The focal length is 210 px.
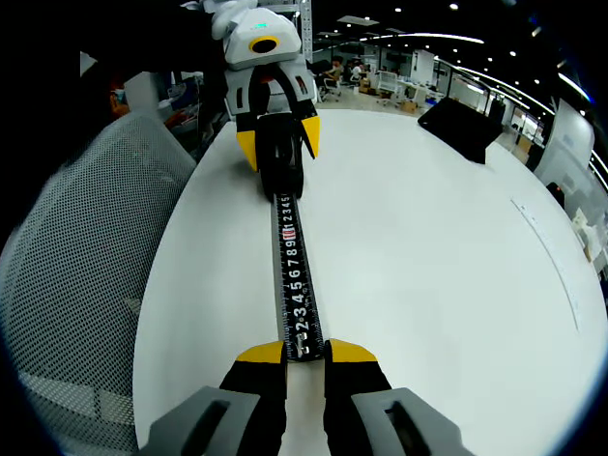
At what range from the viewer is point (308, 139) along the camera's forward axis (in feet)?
0.700

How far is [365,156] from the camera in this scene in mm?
305

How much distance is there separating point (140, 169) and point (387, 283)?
1.084ft

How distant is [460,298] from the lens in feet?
0.448

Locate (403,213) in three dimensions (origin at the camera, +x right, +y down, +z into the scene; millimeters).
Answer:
(112, -18, 212)

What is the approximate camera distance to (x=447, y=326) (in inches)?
4.78

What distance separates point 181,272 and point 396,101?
13.381 feet

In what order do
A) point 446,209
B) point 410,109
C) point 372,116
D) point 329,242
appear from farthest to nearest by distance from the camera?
1. point 410,109
2. point 372,116
3. point 446,209
4. point 329,242

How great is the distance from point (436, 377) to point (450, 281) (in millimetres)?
89

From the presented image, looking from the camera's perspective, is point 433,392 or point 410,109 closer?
point 433,392

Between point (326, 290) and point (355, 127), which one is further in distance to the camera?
point (355, 127)

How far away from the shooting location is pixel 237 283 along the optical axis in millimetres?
159

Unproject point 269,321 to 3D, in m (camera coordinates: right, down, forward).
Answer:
(-0.026, 0.068, 0.137)

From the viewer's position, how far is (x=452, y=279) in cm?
15.0

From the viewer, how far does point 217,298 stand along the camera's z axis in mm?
150

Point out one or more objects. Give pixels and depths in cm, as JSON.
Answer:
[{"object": "blade", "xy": [290, 265], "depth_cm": 15.7}]

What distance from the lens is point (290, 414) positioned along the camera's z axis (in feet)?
0.289

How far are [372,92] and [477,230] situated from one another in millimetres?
4086
